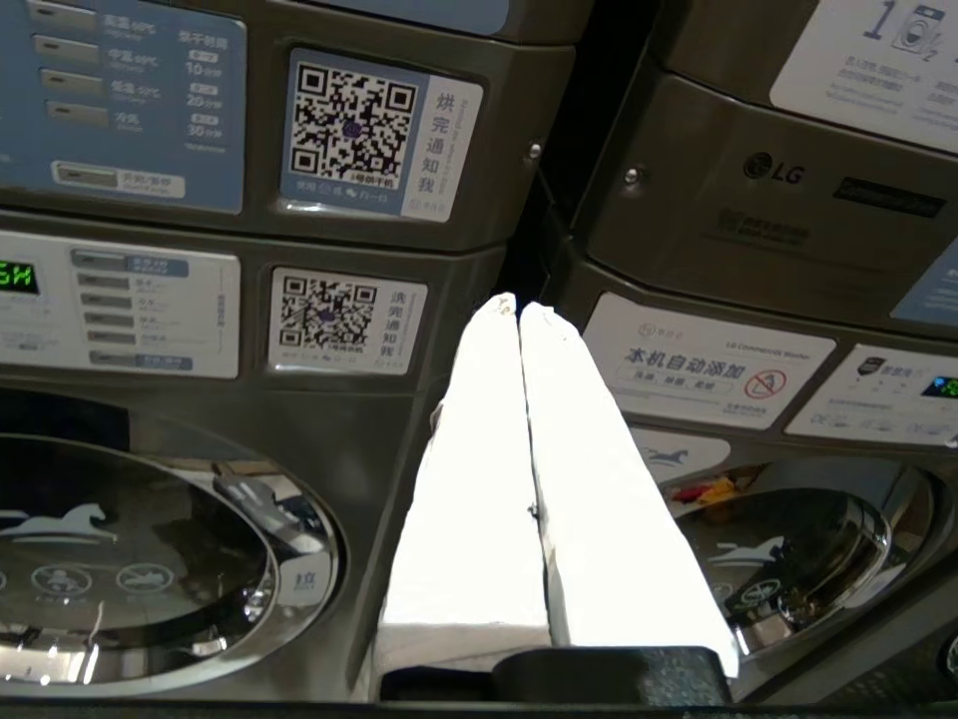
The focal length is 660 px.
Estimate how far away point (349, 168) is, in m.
0.37
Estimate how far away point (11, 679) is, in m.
0.73
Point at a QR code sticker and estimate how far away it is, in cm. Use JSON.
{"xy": [352, 106], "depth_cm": 34.4}
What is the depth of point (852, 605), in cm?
88.7
